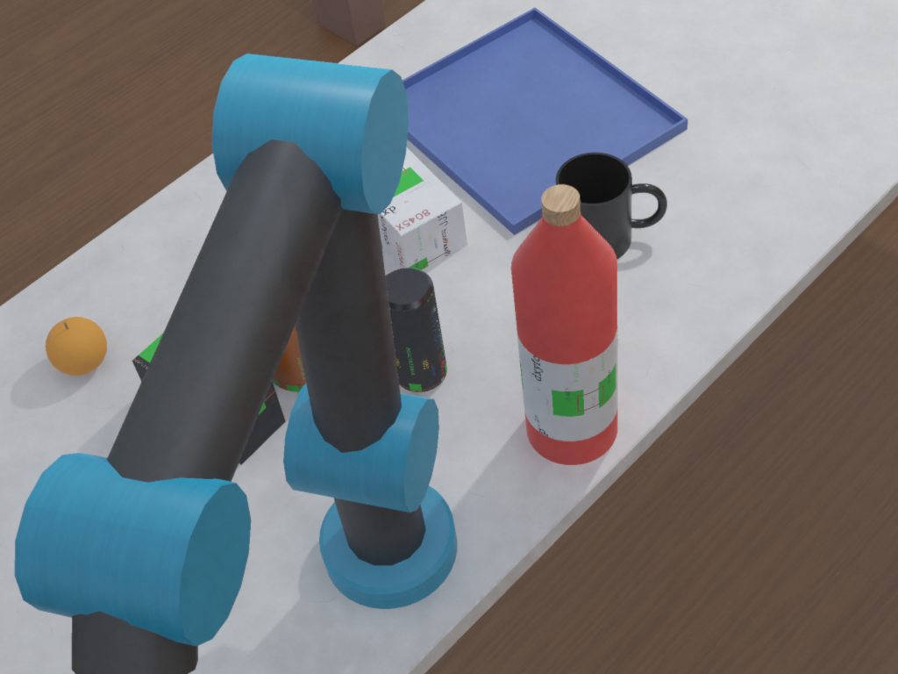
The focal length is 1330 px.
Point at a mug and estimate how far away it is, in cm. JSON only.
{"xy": [604, 186], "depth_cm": 142.3}
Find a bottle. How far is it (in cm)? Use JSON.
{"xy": [567, 333], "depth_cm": 110.5}
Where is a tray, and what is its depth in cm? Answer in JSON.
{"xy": [529, 114], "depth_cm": 156.7}
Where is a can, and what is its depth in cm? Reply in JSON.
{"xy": [416, 330], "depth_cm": 125.1}
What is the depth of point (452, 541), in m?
1.183
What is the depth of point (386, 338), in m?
0.984
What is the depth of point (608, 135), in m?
1.531
